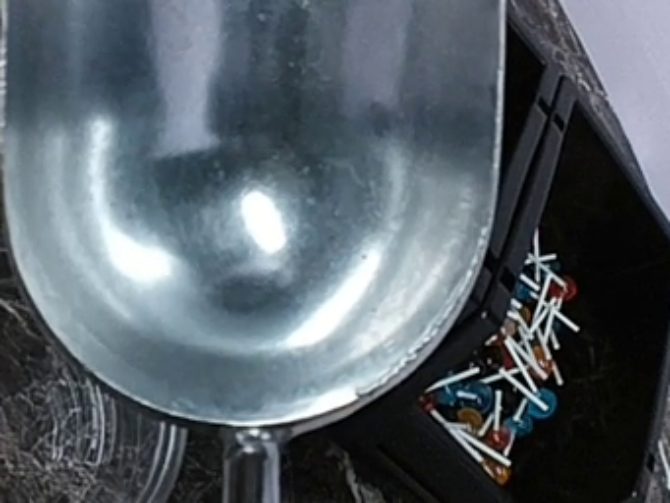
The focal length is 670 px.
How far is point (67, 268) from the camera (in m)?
0.084
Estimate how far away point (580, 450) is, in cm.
25.6
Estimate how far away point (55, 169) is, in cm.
8.4
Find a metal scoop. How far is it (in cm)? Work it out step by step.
Pixel: (252, 42)
Edges: (10, 242), (484, 242)
Span in the image = 484 - 10 = 474 px
True span ~ 6.1 cm
Depth = focal length * true span / span in the image = 670 * 6.1 / 474 = 8.6 cm
